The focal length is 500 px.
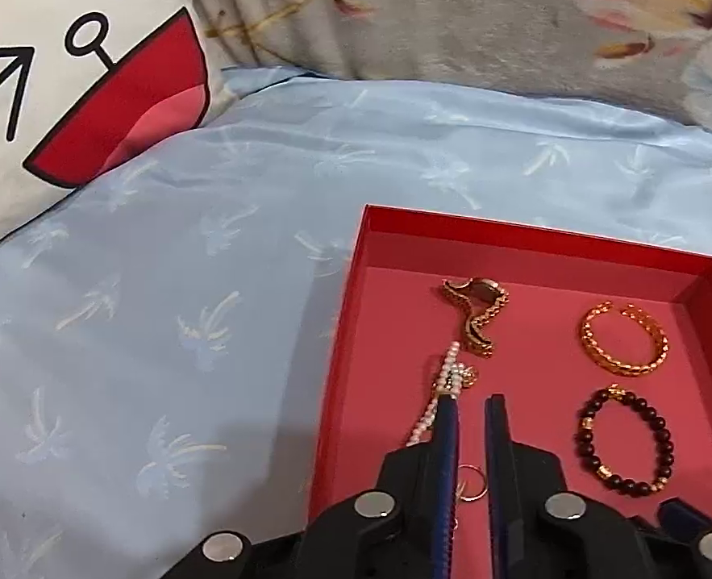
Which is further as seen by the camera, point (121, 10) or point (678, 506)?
point (121, 10)

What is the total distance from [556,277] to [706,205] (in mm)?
189

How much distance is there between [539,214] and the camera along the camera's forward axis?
1.169ft

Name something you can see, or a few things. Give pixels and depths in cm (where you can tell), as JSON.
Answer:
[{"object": "red tray", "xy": [536, 240], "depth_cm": 28.8}, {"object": "light blue sheet", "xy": [109, 321], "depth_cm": 28.6}, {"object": "cat-face pillow", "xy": [28, 55]}]

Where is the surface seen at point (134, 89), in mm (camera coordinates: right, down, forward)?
(-188, -155, 353)

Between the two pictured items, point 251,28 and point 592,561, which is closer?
point 592,561

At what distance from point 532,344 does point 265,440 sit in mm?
163

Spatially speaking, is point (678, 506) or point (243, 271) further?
point (243, 271)

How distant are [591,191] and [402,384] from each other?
0.233 metres

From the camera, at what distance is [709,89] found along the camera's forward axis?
0.367 m

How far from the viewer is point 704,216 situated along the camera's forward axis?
346 millimetres

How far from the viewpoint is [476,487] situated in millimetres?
223

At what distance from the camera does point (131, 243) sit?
332 mm

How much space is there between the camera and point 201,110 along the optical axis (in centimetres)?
41.2

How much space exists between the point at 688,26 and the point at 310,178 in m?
0.359

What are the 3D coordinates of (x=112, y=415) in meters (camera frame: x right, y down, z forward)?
(-0.137, 0.067, 0.244)

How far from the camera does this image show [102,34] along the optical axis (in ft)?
1.030

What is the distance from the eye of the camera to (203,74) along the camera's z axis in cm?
40.8
